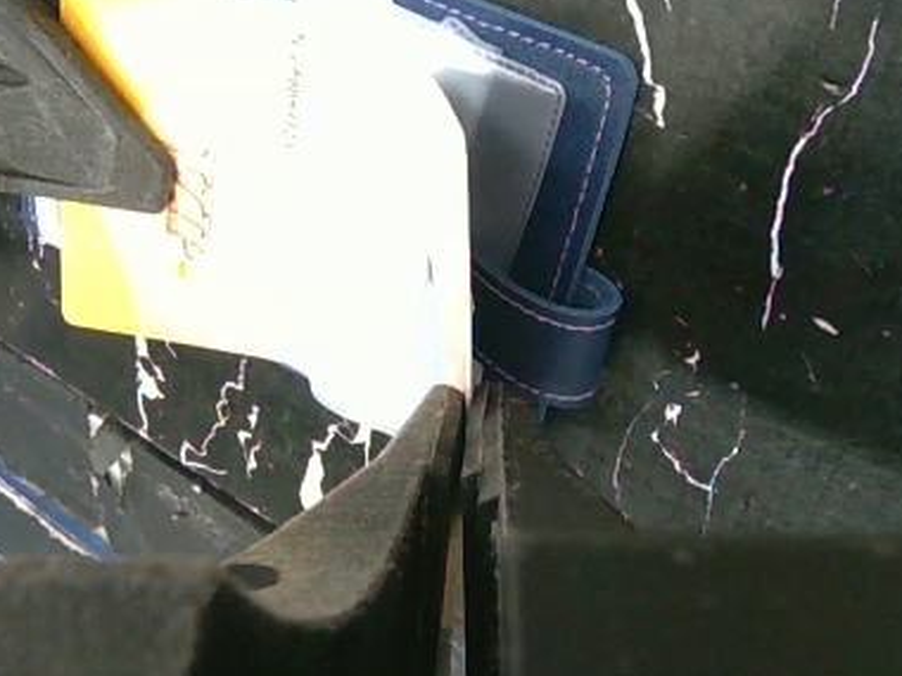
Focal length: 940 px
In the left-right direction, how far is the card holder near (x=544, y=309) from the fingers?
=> Right by 13 millimeters
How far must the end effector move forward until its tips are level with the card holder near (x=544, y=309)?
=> ~24 millimeters
